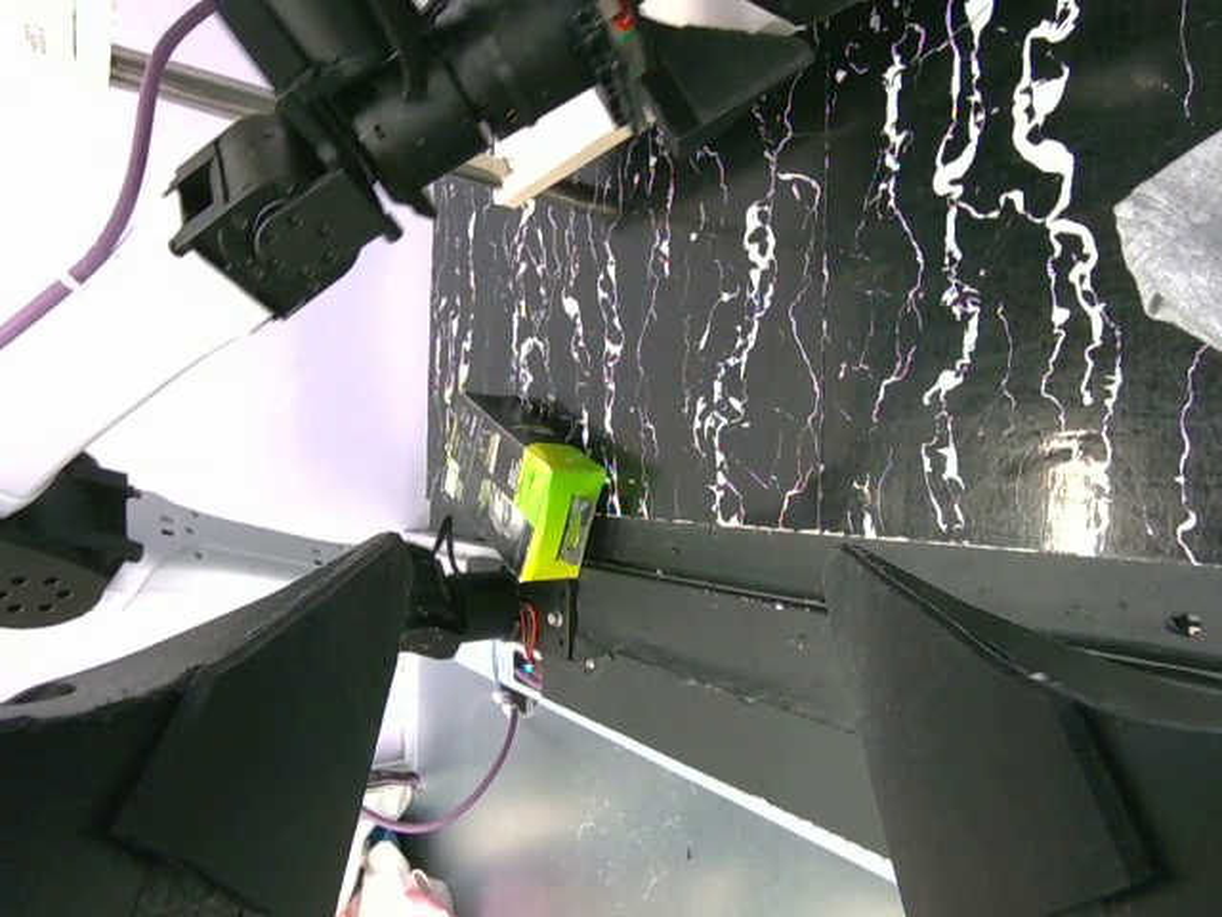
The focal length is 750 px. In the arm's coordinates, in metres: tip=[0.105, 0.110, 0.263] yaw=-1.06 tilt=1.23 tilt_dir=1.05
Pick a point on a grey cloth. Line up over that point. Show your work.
Grey cloth: pixel (1169, 224)
Where the gripper would land: (1146, 539)
Offset right in the picture ~ 0.020 m
Offset up in the picture ~ 0.116 m
Picture right, in the arm's axes = (cos(yaw), sin(yaw)) = (cos(-1.06), sin(-1.06)) = (0.489, -0.872)
Picture up, in the arm's axes = (-sin(yaw), cos(yaw)) = (0.872, 0.489)
Move = offset right * picture right + offset up * picture up = 0.020 * (0.489, -0.872) + 0.116 * (0.872, 0.489) = (0.111, 0.039) m
Target = tip + move = (0.105, 0.110) + (0.111, 0.039) = (0.216, 0.149) m
Distance to move = sqrt(0.111**2 + 0.039**2) = 0.118 m
Lined up already (within 0.02 m)? 0.118 >= 0.02, so no
